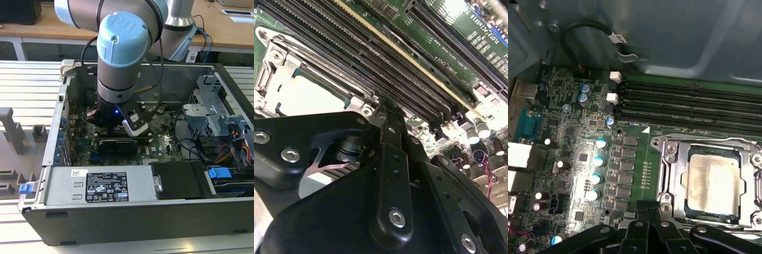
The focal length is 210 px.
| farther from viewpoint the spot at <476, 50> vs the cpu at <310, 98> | the cpu at <310, 98> |
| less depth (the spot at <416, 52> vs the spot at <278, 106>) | the spot at <416, 52> |
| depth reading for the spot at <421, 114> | 155 mm |
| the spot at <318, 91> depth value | 143 mm |
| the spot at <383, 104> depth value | 149 mm |
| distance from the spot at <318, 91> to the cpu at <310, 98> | 9 mm |
